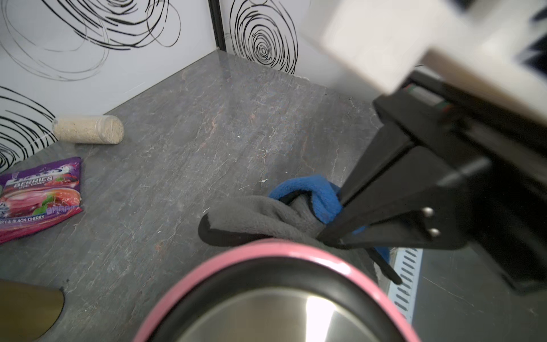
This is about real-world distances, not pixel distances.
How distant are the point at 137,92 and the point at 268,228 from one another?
74.6 centimetres

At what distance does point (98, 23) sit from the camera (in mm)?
503

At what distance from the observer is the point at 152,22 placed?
1.975ft

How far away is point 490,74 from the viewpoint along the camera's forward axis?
0.05 m

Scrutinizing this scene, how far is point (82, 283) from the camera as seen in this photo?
0.31 meters

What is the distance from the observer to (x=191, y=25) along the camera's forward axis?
0.71 metres

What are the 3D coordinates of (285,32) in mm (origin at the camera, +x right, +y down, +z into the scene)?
(50, -458, 667)

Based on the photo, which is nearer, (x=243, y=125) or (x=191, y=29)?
(x=243, y=125)

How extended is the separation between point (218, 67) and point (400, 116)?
75.4cm

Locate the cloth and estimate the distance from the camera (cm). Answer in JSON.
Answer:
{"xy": [260, 219], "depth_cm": 12.5}

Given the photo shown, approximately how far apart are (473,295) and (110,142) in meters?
0.78

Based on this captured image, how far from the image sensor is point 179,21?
2.186 ft

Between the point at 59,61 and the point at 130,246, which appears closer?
the point at 130,246

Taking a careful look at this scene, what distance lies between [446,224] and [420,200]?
0.97 inches

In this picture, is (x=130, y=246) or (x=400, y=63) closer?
(x=400, y=63)

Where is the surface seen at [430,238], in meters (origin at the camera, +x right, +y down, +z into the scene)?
(0.088, 0.034, 0.106)

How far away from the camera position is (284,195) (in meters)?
0.15

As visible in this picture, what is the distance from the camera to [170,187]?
0.42 metres
